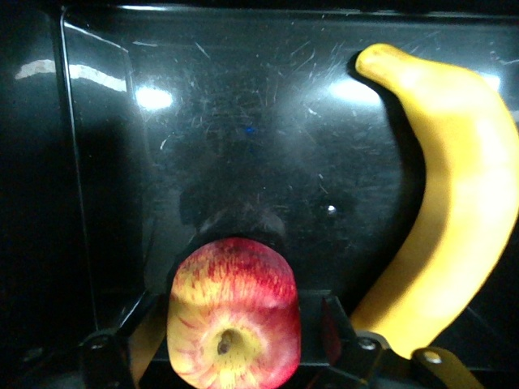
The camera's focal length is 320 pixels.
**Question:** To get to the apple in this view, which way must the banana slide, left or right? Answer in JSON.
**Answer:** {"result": "left"}

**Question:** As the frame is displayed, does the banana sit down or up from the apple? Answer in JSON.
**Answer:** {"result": "up"}

